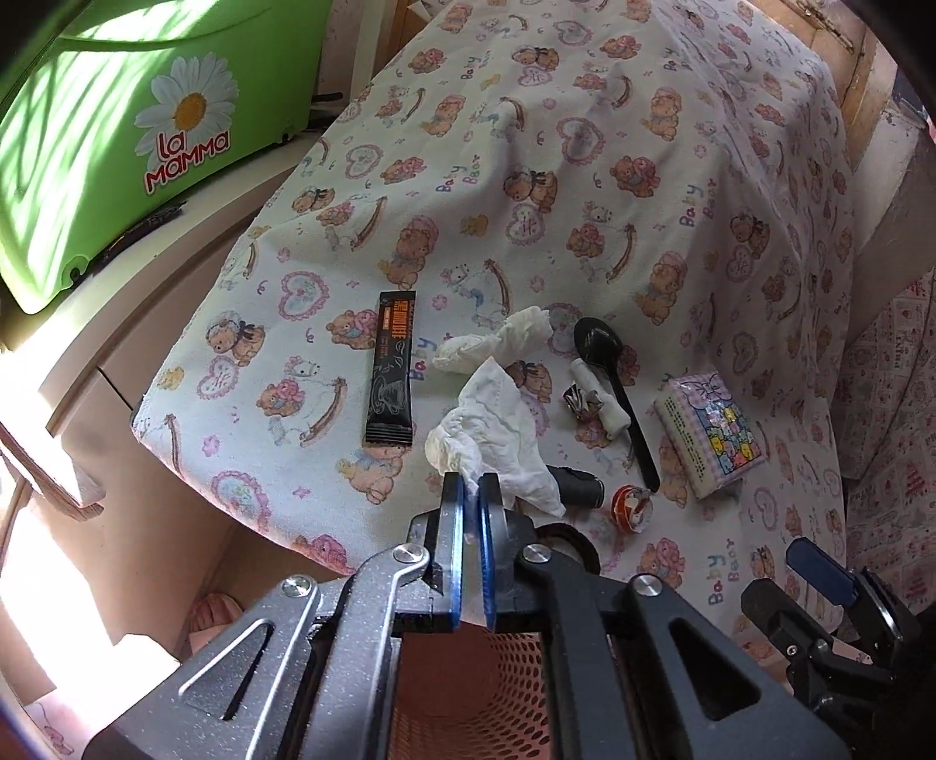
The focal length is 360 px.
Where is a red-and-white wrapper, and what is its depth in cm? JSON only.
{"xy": [632, 506], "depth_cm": 15.9}
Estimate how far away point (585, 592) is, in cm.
6.5
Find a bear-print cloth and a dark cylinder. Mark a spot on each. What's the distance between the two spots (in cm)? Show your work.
Bear-print cloth: pixel (585, 176), depth ~ 19.6 cm
Dark cylinder: pixel (577, 486), depth ~ 15.8 cm
Offset in the image plane ~ 18.7 cm
Depth offset = 19.6 - 15.8 = 3.8 cm
Distance = sqrt(offset in the image plane**2 + depth offset**2) = sqrt(18.7**2 + 3.8**2) = 19.1 cm
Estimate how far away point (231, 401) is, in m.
0.155
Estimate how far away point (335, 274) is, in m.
0.211
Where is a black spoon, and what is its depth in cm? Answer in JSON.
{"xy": [615, 386], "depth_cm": 20.4}
